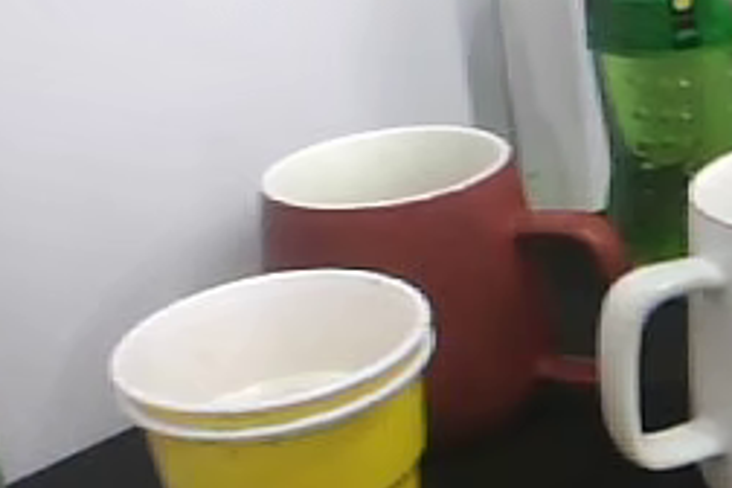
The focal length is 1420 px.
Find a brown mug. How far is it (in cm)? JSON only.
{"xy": [422, 207], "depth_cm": 40.5}
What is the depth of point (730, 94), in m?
0.499
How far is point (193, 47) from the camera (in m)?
0.471
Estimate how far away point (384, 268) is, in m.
0.407
